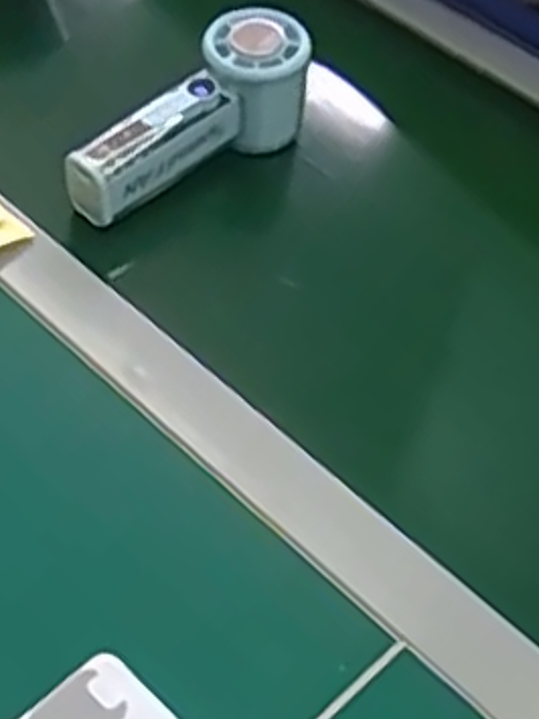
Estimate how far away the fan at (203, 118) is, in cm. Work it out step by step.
Edges: (93, 227), (306, 29)
Real size ≈ 15.6 cm
Size in the image = √((306 − 93)² + (227 − 29)²) = 291 px
Focal length ≈ 1150 px
Depth = focal length × real size / size in the image = 1150 × 15.6 / 291 = 61.6 cm
